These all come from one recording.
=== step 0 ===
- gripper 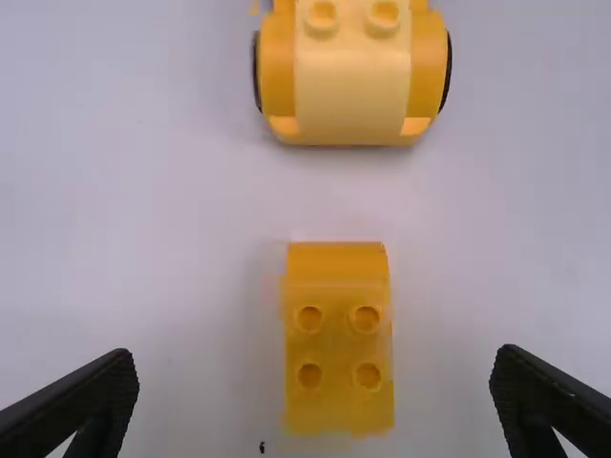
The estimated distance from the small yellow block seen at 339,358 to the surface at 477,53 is 12.1 cm.
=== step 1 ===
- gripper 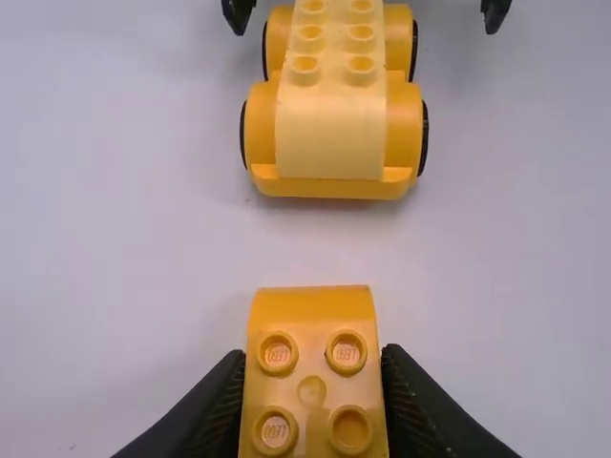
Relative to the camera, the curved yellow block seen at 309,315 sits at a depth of 9.2 cm.
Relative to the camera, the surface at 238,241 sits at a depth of 12.9 cm.
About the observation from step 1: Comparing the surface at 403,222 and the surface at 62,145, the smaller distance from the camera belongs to the surface at 403,222.
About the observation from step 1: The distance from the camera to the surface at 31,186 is 14.5 cm.
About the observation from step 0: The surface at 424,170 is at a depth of 13.5 cm.
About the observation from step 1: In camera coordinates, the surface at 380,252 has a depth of 12.4 cm.
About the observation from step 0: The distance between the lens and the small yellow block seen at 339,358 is 10.7 cm.
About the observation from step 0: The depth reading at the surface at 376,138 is 11.8 cm.
